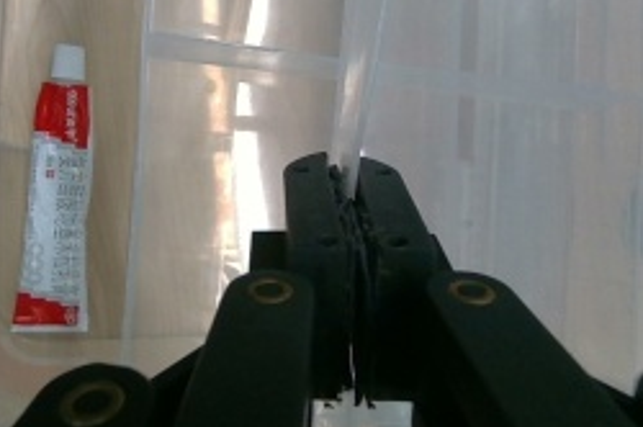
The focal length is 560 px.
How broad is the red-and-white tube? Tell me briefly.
A grasp on the red-and-white tube requires a jaw opening of about 2.6 centimetres.
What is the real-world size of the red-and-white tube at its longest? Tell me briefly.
The longest measurement of the red-and-white tube is around 13.6 centimetres.
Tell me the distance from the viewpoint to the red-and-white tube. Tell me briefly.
The camera is separated from the red-and-white tube by 25.8 centimetres.
